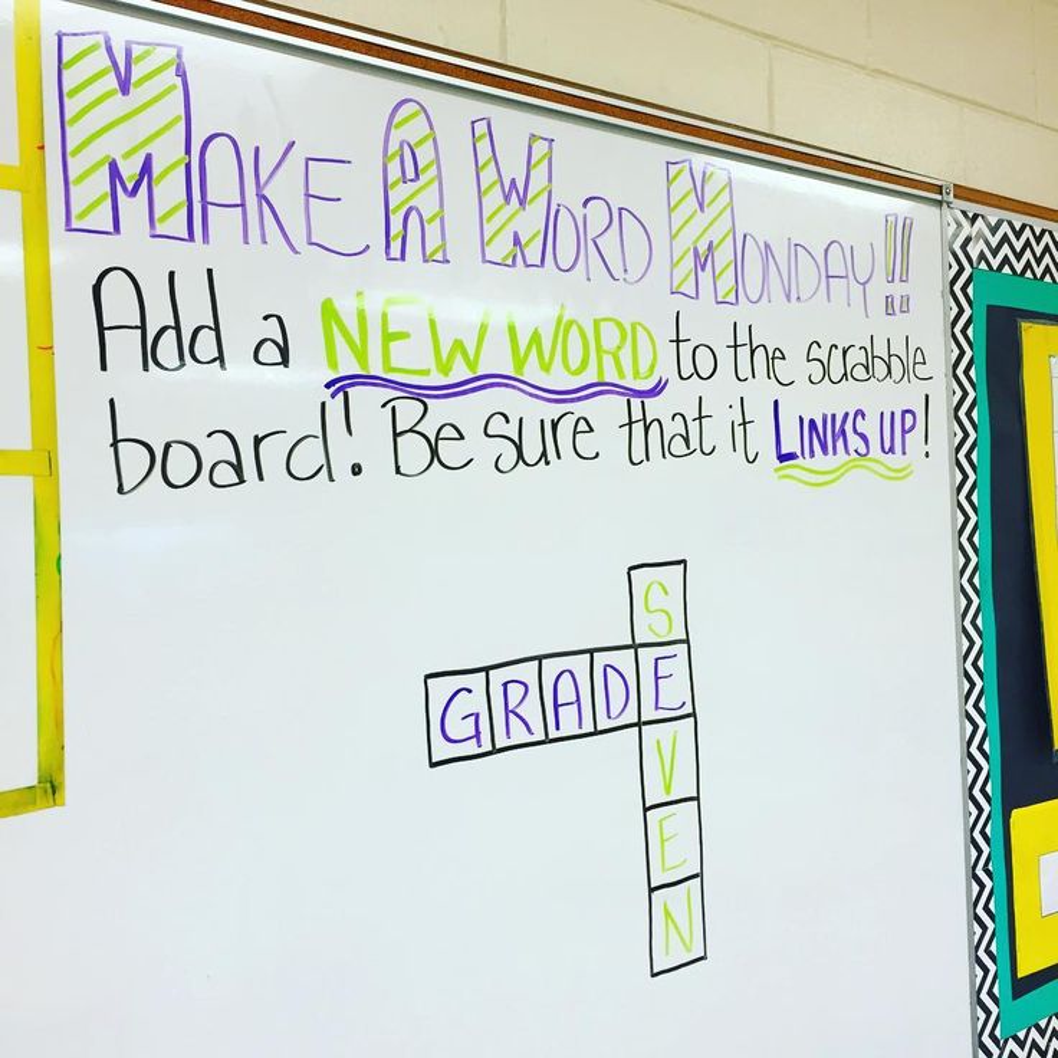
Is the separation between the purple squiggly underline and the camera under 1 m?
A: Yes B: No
B: No
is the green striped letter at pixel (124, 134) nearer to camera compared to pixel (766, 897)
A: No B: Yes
B: Yes
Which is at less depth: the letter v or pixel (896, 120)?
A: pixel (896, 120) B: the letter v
B: the letter v
